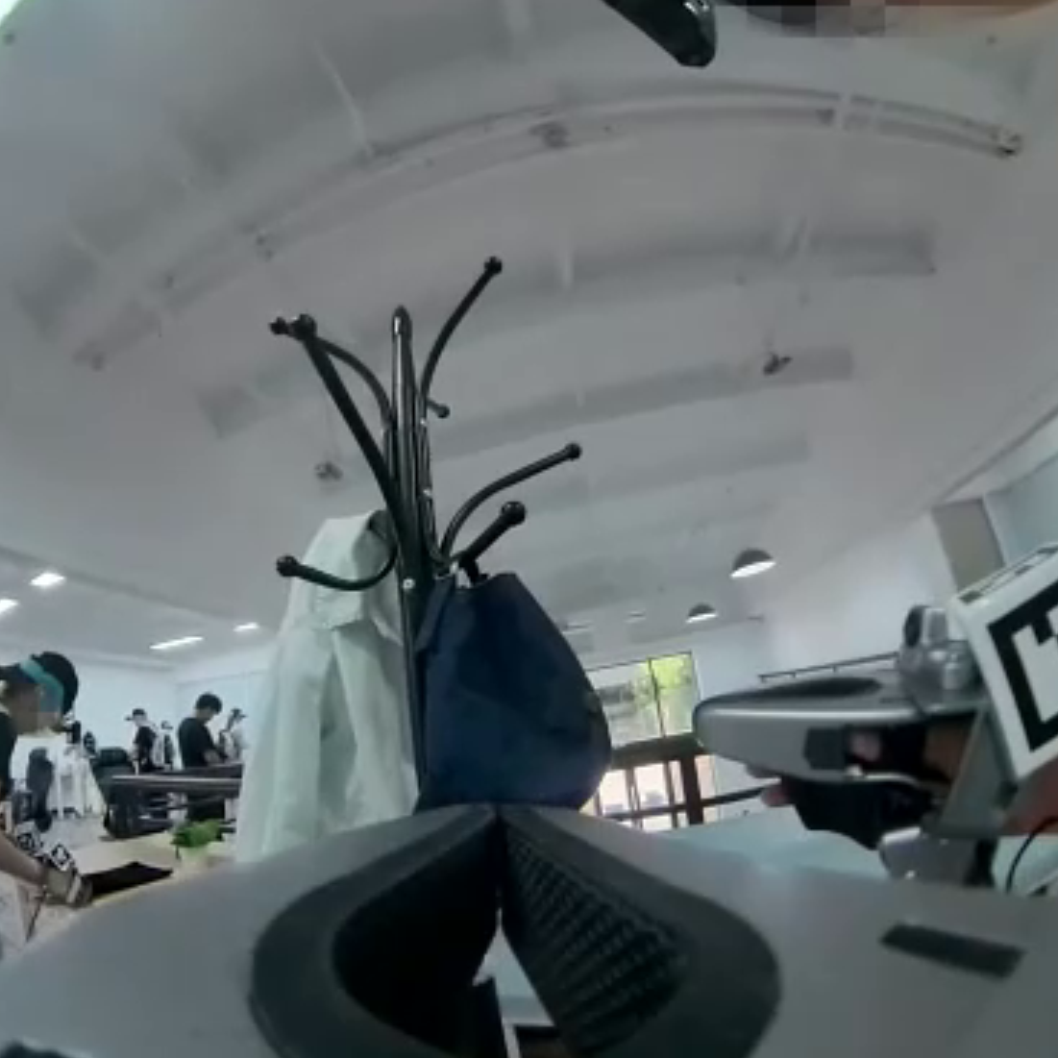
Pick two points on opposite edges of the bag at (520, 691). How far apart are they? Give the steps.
Actual span: about 12.9 cm
Edge pixels: (425, 694), (593, 690)
Span in pixels = sqrt((593 - 425)^2 + (694 - 690)^2) = 168 px
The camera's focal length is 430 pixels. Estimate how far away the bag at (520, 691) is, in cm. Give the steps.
Depth = focal length * actual span / span in pixels = 430 * 12.9 / 168 = 33.0 cm
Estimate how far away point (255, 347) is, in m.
2.369
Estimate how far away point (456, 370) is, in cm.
298.0
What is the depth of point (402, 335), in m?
0.527
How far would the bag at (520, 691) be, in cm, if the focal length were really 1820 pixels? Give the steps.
Depth = focal length * actual span / span in pixels = 1820 * 12.9 / 168 = 139.8 cm
